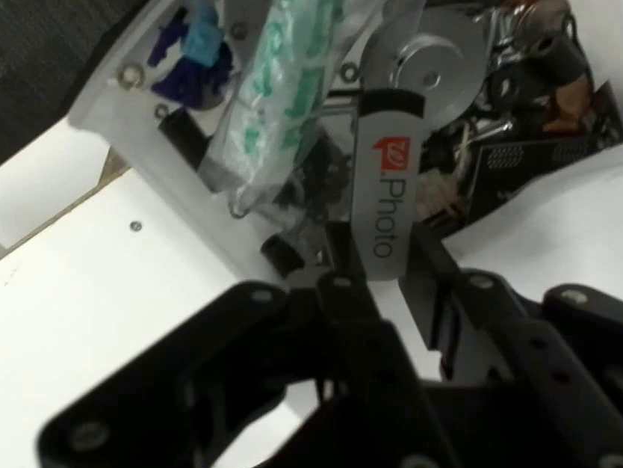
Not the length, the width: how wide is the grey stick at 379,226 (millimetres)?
19 millimetres

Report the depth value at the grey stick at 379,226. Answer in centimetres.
16 centimetres

